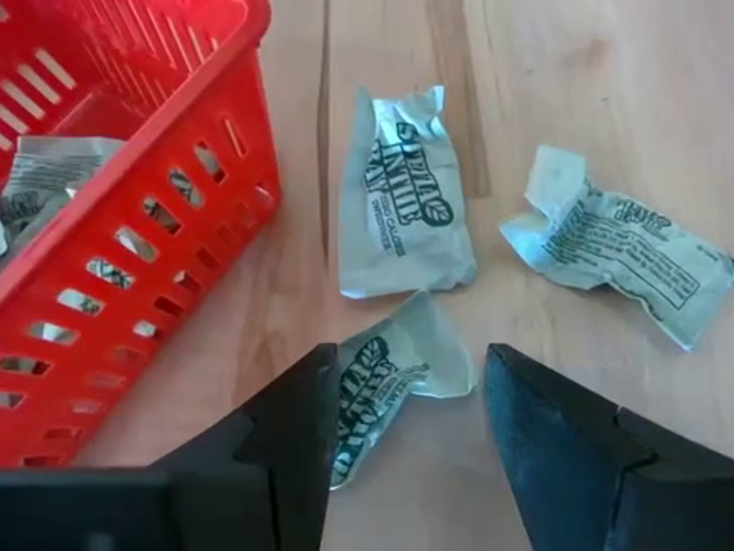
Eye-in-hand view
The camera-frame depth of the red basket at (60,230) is 74 mm.
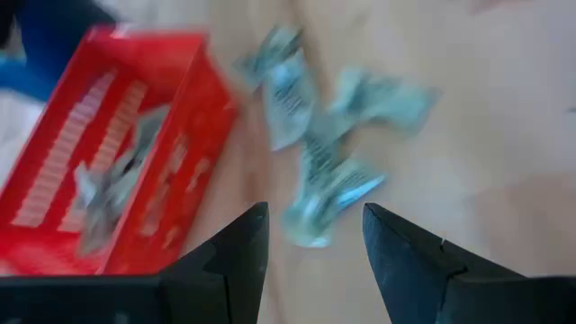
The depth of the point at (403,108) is 149 mm.
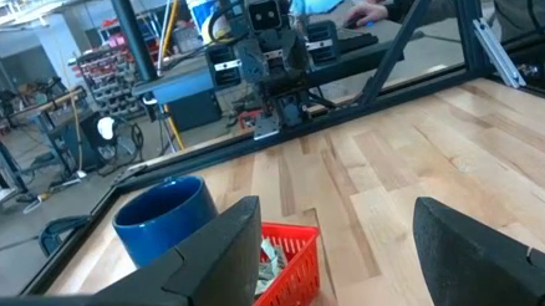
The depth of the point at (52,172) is 3620 mm.
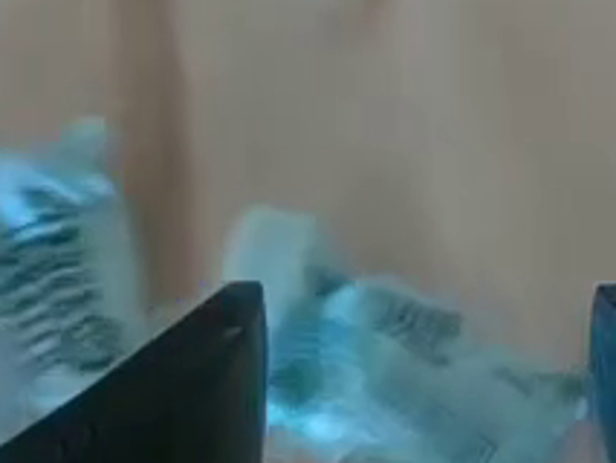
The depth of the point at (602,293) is 103 mm.
